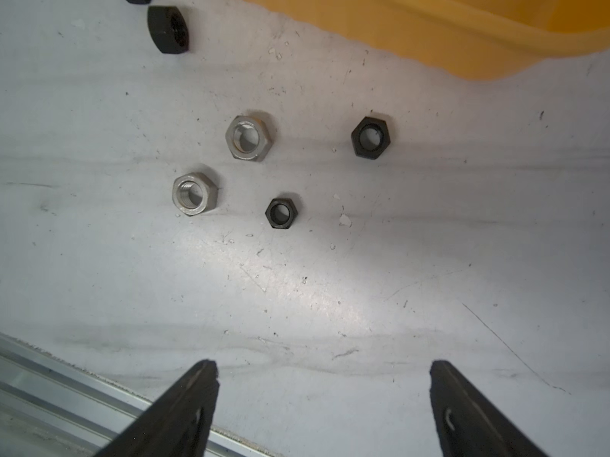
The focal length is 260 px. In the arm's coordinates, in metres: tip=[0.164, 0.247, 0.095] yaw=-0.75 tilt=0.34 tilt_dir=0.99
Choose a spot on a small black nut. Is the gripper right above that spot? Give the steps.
Small black nut: at (281, 213)
Going straight down, the gripper lands at: (332, 291)
Offset right in the image ≈ -0.034 m
Offset up in the image ≈ 0.050 m
Image right, in the arm's axes = (cos(yaw), sin(yaw)) = (cos(-0.75), sin(-0.75)) = (0.732, -0.682)
Image up, in the arm's axes = (-sin(yaw), cos(yaw)) = (0.682, 0.732)
Move = offset right × image right + offset up × image up = -0.034 × (0.732, -0.682) + 0.050 × (0.682, 0.732) = (0.009, 0.060) m
New position = tip + move = (0.164, 0.247) + (0.009, 0.060) = (0.173, 0.307) m
Distance to move = √(0.009² + 0.060²) = 0.061 m
Lined up (within 0.02 m)? 0.061 ≥ 0.02, so no
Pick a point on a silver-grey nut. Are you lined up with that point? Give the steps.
Silver-grey nut: at (248, 135)
Going straight down, the gripper lands at: (332, 291)
Offset right in the image ≈ -0.052 m
Offset up in the image ≈ 0.095 m
Image right, in the arm's axes = (cos(yaw), sin(yaw)) = (cos(-0.75), sin(-0.75)) = (0.732, -0.682)
Image up, in the arm's axes = (-sin(yaw), cos(yaw)) = (0.682, 0.732)
Move = offset right × image right + offset up × image up = -0.052 × (0.732, -0.682) + 0.095 × (0.682, 0.732) = (0.027, 0.105) m
New position = tip + move = (0.164, 0.247) + (0.027, 0.105) = (0.191, 0.352) m
Distance to move = √(0.027² + 0.105²) = 0.108 m
Lined up (within 0.02 m)? 0.108 ≥ 0.02, so no
